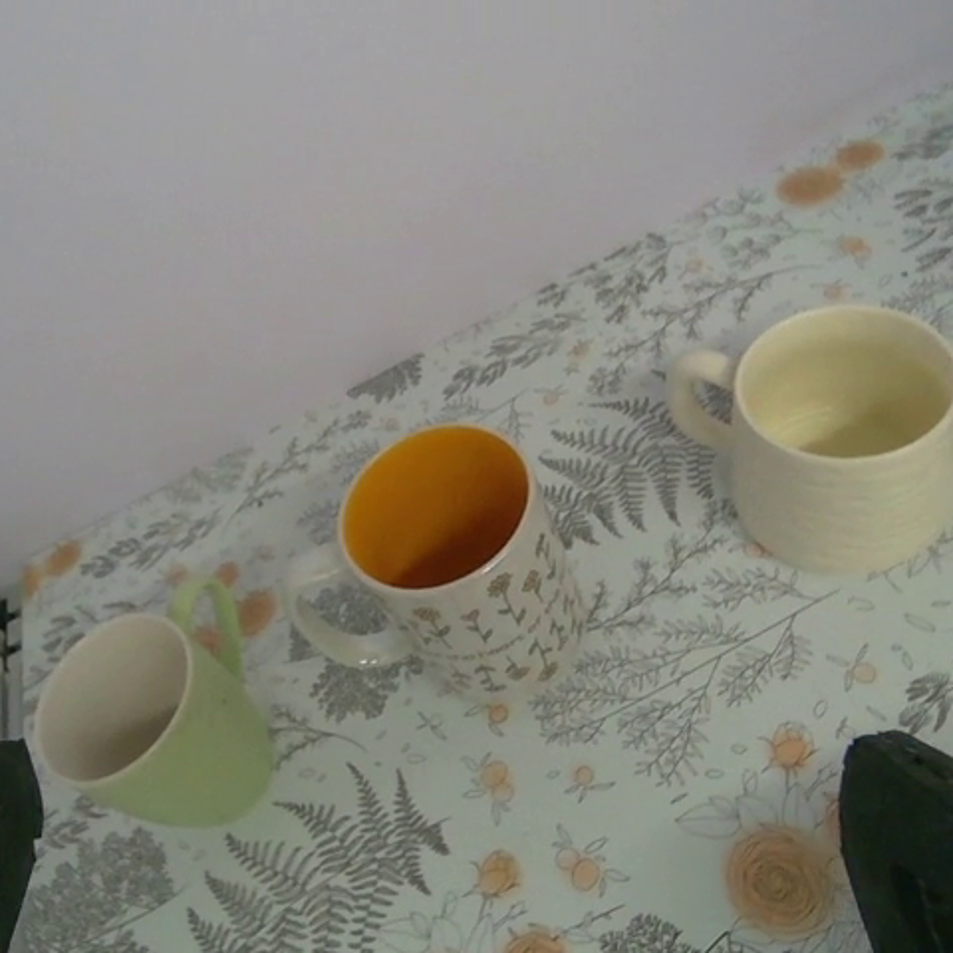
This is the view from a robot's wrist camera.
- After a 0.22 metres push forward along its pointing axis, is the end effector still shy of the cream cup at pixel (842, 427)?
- yes
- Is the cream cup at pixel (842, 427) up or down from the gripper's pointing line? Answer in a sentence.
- For pointing at the cream cup at pixel (842, 427), the required vertical shift in the gripper's own frame is down.
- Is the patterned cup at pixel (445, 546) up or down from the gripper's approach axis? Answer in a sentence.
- In the end effector's frame, the vertical direction toward the patterned cup at pixel (445, 546) is down.
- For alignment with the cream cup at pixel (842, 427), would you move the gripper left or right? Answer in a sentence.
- For alignment with the cream cup at pixel (842, 427), the direction of travel is right.
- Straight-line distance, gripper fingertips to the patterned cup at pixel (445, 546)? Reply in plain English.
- Distance from the fingertips to the patterned cup at pixel (445, 546): 0.326 metres.
